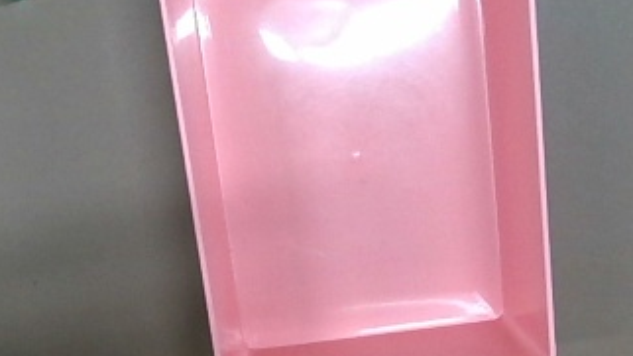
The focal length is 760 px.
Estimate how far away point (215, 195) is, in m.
0.59
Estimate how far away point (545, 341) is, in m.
0.55
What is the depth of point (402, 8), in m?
0.58
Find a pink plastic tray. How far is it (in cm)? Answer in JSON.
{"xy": [356, 58], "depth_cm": 59.3}
